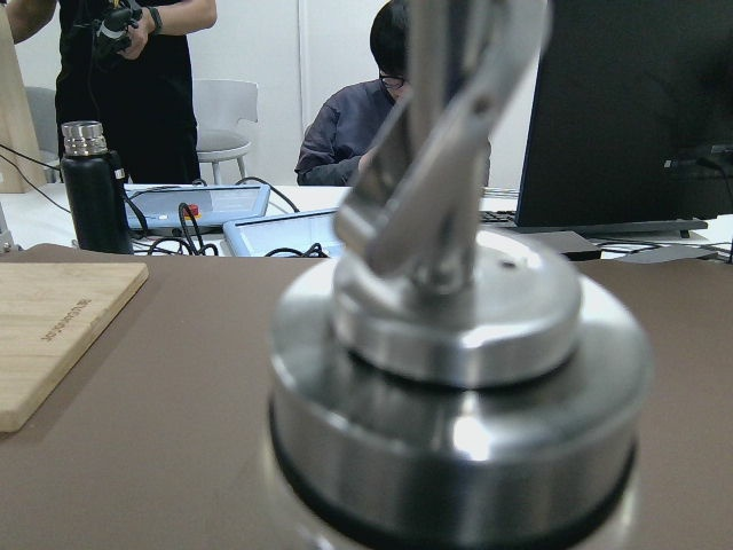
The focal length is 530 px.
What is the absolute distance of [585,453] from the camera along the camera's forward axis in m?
0.14

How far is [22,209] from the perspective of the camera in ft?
3.64

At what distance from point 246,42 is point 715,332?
88.72 inches

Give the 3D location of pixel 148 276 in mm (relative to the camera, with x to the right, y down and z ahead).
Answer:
(-230, 4, 556)

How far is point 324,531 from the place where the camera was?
0.15m

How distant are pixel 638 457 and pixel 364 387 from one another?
0.25 meters

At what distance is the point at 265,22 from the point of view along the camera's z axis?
88.54 inches

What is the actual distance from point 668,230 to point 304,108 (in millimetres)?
1785

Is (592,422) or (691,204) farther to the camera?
(691,204)

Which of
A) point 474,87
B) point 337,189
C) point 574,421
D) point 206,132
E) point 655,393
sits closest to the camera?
point 474,87

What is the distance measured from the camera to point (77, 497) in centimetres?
29.1

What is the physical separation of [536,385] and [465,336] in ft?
0.09

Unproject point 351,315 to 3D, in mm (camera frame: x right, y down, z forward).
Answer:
(-5, 12, 147)

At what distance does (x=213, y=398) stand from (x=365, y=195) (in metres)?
0.28

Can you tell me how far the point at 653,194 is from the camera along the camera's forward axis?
2.073ft

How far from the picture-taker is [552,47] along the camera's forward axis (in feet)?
1.75

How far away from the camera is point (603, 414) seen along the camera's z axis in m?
0.15

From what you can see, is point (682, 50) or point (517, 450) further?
point (682, 50)

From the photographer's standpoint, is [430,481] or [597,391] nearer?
[430,481]

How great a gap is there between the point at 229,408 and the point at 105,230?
48.6cm

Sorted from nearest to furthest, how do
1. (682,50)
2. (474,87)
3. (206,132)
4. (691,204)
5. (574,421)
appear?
(474,87) → (574,421) → (682,50) → (691,204) → (206,132)

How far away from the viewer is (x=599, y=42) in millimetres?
537

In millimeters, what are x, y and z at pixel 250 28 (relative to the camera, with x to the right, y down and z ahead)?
(-501, -1045, 2256)
